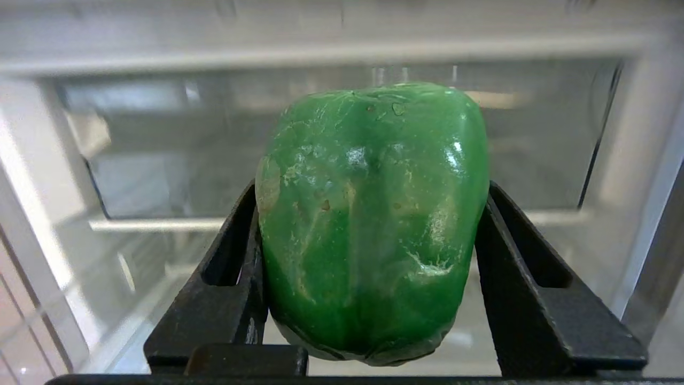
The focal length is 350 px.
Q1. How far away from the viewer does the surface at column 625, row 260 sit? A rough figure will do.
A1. Maybe 256 millimetres.

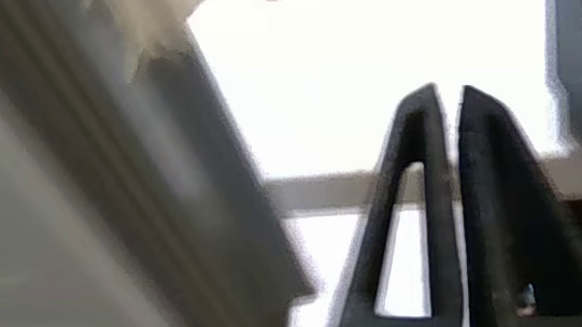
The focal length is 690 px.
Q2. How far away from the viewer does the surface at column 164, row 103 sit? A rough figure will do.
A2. Maybe 312 millimetres.

